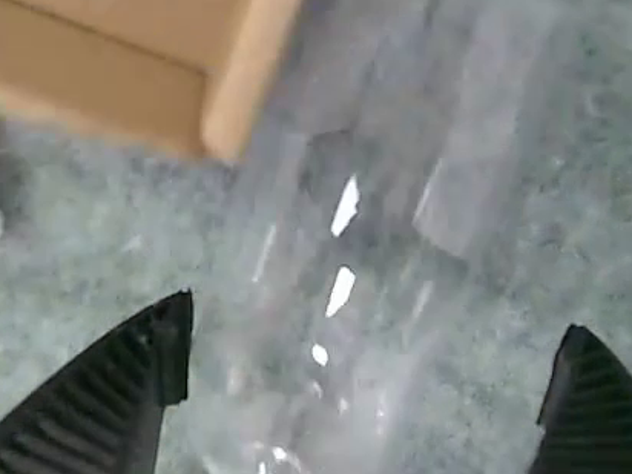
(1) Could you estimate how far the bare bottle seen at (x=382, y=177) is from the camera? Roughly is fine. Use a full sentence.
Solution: The bare bottle seen at (x=382, y=177) sits 14 centimeters from the camera.
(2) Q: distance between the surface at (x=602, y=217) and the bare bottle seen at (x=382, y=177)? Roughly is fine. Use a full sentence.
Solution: A string stretched from the surface at (x=602, y=217) to the bare bottle seen at (x=382, y=177) would measure 5 centimeters.
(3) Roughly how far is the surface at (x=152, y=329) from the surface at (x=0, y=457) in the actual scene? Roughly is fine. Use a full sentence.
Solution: A straight line from the surface at (x=152, y=329) to the surface at (x=0, y=457) would be 3 centimeters long.
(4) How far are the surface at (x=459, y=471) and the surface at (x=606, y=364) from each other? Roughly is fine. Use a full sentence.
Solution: The estimated distance from the surface at (x=606, y=364) to the surface at (x=459, y=471) is 6 centimeters.
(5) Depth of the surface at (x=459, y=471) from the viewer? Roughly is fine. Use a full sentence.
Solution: The camera is separated from the surface at (x=459, y=471) by 16 centimeters.
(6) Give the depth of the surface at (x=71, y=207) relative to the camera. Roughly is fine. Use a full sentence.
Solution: Measured from the camera, the surface at (x=71, y=207) is 14 centimeters away.
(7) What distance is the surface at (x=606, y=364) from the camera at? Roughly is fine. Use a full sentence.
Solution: The surface at (x=606, y=364) has a depth from the camera of 11 centimeters.
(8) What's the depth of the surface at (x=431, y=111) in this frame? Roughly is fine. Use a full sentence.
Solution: The distance between the camera and the surface at (x=431, y=111) comes out to 14 centimeters.
